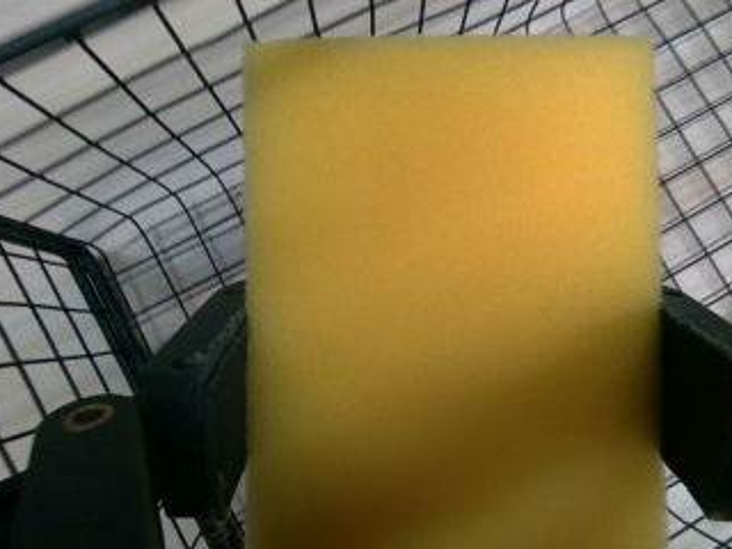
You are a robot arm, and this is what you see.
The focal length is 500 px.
* **point 195,273/point 104,406 farther from lens:** Point 195,273
* **camera depth of the yellow sponge @ 454,284:** 0.072 m
* **far object point 136,305 vs point 515,136:** Point 136,305
